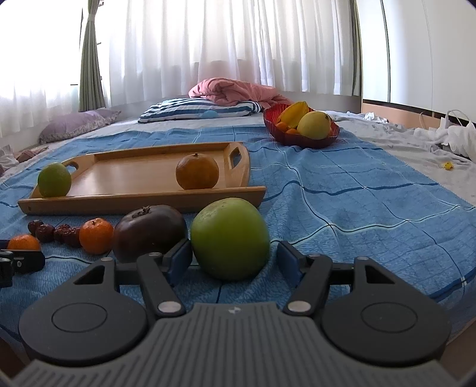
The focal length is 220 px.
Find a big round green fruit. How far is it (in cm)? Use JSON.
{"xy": [228, 233], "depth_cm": 12.3}
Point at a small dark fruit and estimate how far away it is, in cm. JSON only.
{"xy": [48, 237], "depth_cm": 17.7}
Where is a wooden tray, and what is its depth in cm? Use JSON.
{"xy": [116, 182], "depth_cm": 33.0}
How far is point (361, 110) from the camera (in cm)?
151.8
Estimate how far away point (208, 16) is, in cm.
138.5
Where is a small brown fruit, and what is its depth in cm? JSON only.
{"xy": [197, 171], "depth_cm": 25.9}
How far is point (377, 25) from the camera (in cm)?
98.1
